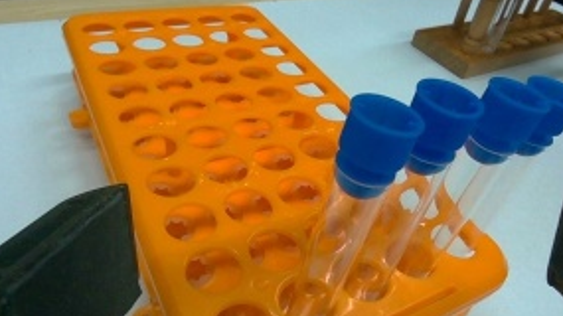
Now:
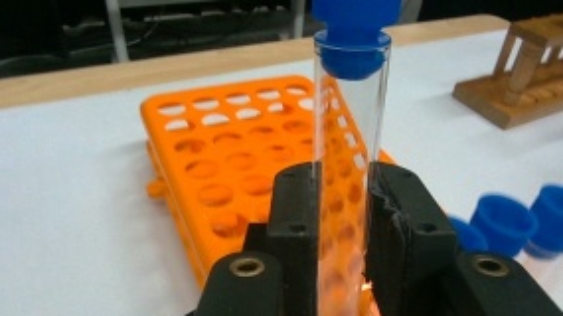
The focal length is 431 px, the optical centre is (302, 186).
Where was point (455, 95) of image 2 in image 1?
[414, 43]
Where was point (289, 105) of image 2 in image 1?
[234, 34]
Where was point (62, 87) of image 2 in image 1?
out of view
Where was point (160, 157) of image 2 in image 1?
[82, 77]
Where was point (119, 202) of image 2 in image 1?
[39, 134]
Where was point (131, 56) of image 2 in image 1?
hidden
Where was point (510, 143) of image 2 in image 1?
hidden
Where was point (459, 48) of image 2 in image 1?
[421, 0]
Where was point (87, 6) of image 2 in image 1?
out of view
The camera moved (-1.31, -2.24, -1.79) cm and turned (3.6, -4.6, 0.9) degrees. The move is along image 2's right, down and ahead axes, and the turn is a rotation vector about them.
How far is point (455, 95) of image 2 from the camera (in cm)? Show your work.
Same point in image 1: (414, 43)
Lens distortion: small
Corrected for the turn = (414, 43) rotated by (-3.6, 4.6, -0.9) degrees = (447, 67)
Shift in y = 67 - 95 = -28 px
Pixels from centre = 67 - 186 = -119 px
Depth = (focal length * move down - pixels from centre * move ahead) / shift = (431 * (-2.24) - (-119) * (-1.79)) / (-28) = (-965.44 - 213.01) / (-28) = -1178.45 / (-28) = 42.1 cm
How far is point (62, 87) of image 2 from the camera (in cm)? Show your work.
Same point in image 1: out of view, so can't triangulate
Depth by eye ~ 41.3 cm
